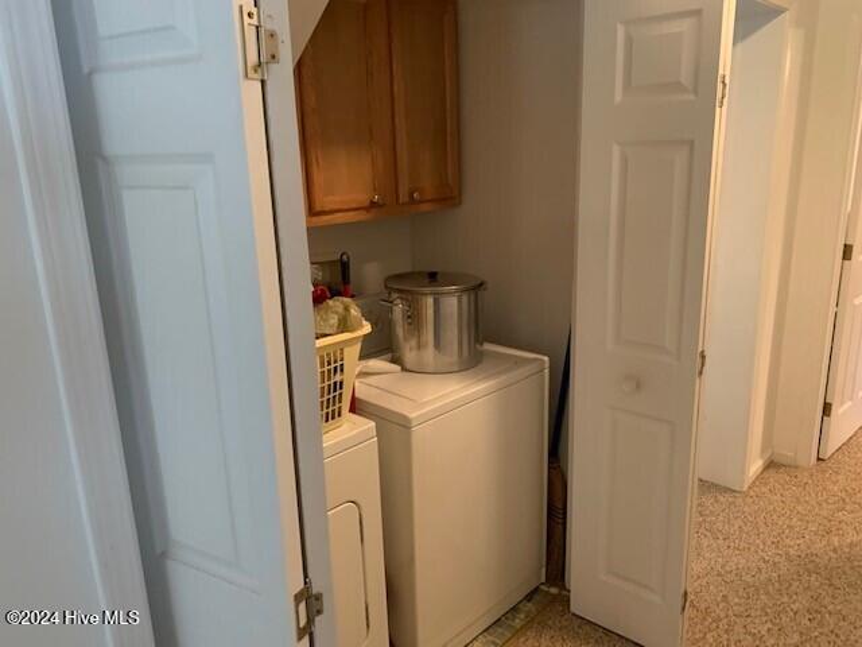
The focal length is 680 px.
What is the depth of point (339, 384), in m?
1.718
